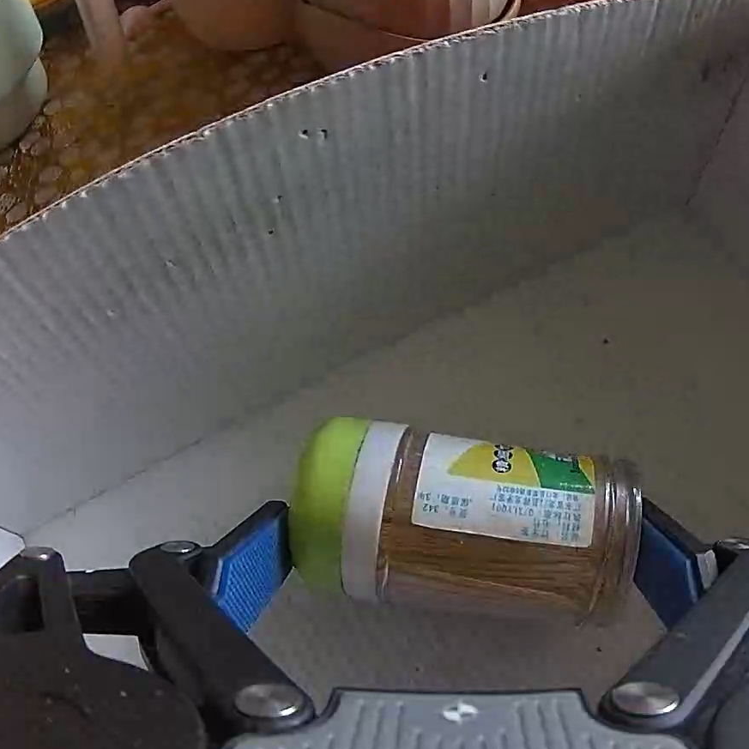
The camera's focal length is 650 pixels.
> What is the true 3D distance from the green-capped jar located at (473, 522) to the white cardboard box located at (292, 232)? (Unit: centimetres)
approx 7 centimetres
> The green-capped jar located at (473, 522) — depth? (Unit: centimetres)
About 13 centimetres from the camera.
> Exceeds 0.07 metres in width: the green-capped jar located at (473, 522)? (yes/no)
No
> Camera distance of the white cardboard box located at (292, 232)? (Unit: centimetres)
About 14 centimetres.
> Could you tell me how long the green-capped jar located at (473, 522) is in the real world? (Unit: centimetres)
Maybe 7 centimetres.
